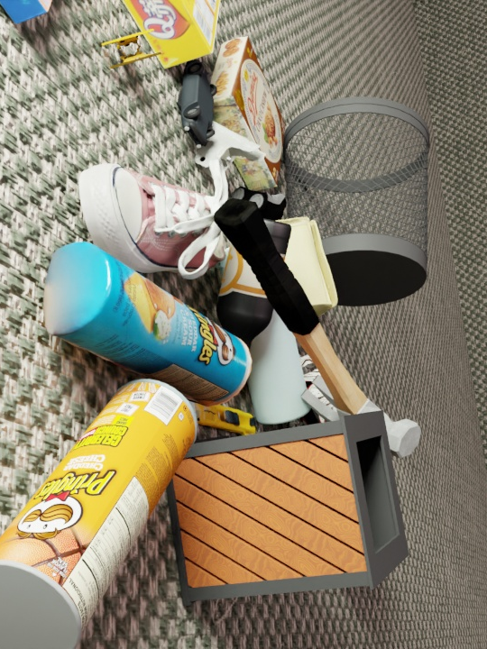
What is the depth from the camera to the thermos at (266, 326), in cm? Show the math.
Opposite edges: (230, 245), (294, 420)
True size across the line of sight ≈ 21.0 cm
Size in the image = √((294 − 230)² + (420 − 245)²) = 186 px
Focal length ≈ 830 px
Distance from the camera = focal length × true size / size in the image = 830 × 21.0 / 186 = 93.7 cm
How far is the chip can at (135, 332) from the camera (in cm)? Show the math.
Opposite edges: (46, 276), (248, 378)
True size across the line of sight ≈ 18.6 cm
Size in the image = √((248 − 46)² + (378 − 276)²) = 226 px
Distance from the camera = focal length × true size / size in the image = 830 × 18.6 / 226 = 68.3 cm
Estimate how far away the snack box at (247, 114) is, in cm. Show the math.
Opposite edges: (219, 49), (276, 186)
True size across the line of sight ≈ 19.3 cm
Size in the image = √((276 − 219)² + (186 − 49)²) = 148 px
Distance from the camera = focal length × true size / size in the image = 830 × 19.3 / 148 = 108.2 cm
